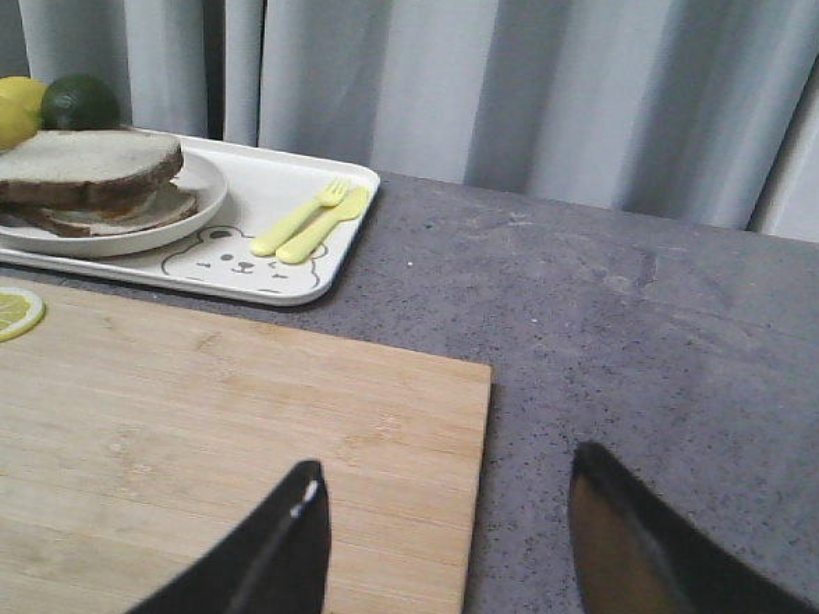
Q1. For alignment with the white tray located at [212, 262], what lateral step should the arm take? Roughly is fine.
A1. left by 18 centimeters

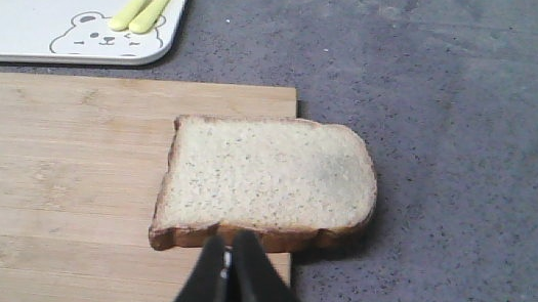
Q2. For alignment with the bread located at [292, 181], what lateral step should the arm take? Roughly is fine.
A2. right by 4 centimeters

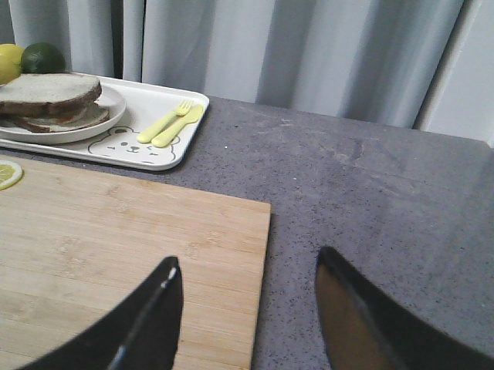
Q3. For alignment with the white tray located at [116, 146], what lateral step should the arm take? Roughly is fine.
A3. left by 18 centimeters

